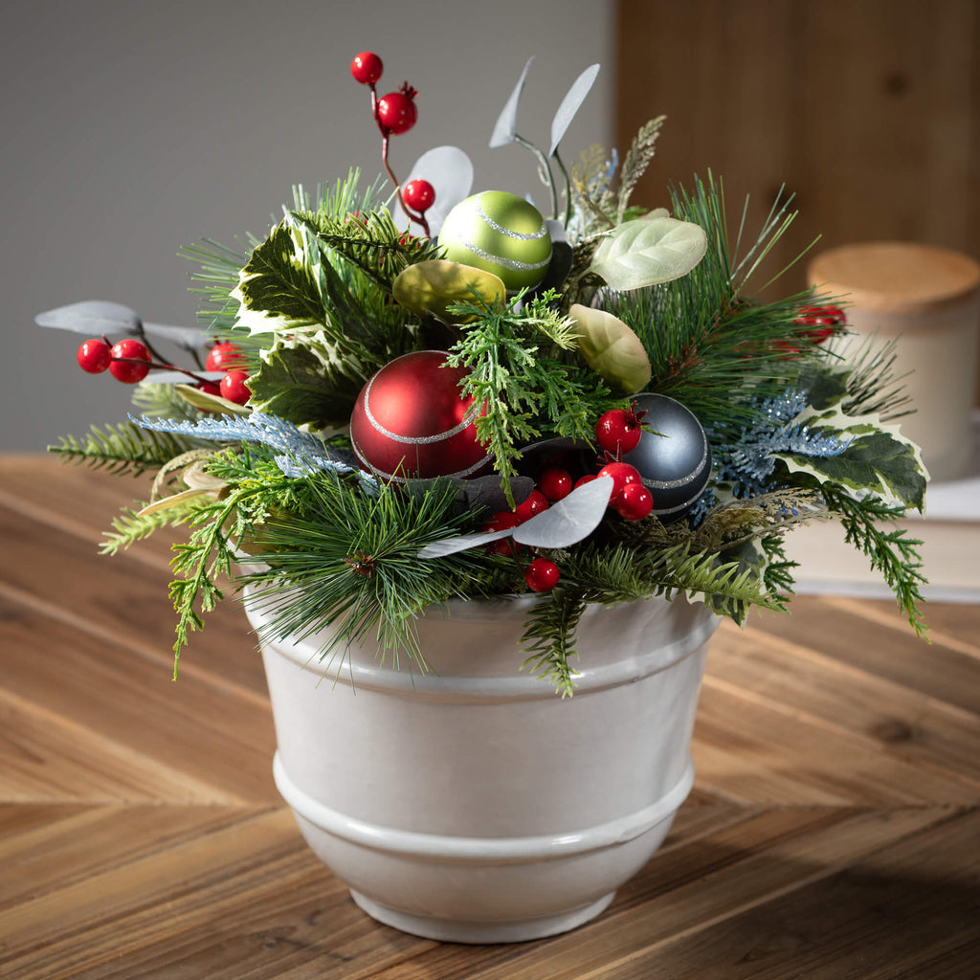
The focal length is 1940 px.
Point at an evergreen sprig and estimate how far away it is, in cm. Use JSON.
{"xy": [884, 547], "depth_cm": 70.5}
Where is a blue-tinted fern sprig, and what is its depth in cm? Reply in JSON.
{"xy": [269, 435], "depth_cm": 66.5}
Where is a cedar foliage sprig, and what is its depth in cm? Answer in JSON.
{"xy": [524, 376], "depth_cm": 63.7}
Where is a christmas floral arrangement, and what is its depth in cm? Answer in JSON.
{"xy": [497, 402], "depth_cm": 62.9}
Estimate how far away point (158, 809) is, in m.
0.832
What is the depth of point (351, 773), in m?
0.710
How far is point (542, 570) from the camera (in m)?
0.638
